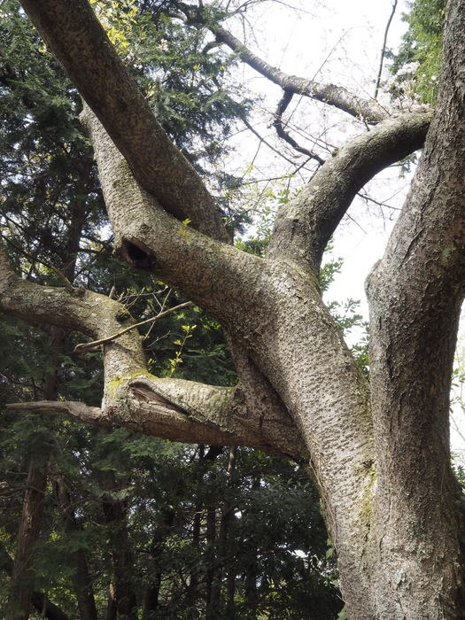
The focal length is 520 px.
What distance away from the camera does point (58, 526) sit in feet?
21.5

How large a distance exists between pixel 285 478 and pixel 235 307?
4274 mm

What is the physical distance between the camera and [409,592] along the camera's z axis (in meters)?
1.71

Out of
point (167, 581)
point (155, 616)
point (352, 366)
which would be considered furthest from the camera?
point (167, 581)

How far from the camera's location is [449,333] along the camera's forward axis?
1.74m

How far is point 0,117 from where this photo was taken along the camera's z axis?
6.45 meters

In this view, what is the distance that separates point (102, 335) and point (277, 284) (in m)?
1.28

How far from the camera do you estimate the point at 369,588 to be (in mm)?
1816

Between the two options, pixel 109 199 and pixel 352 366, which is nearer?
pixel 352 366

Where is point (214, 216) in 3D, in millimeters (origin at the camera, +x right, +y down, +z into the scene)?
(-102, -540, 2979)

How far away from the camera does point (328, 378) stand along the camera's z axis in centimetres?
222

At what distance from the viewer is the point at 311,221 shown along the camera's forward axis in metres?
2.98

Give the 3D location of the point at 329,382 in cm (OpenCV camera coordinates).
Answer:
(42, 31, 221)

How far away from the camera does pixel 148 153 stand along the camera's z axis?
8.92ft

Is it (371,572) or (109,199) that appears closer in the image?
(371,572)

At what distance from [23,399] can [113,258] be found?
214 cm

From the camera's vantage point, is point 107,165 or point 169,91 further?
point 169,91

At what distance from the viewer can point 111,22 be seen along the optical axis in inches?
216

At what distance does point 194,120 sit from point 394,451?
6.54 m

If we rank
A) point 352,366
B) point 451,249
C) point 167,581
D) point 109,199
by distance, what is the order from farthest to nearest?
point 167,581 > point 109,199 > point 352,366 > point 451,249

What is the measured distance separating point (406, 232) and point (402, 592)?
1.20 m

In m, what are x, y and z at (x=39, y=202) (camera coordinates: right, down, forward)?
(-2.58, -1.44, 6.89)

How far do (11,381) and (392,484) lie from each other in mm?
5447
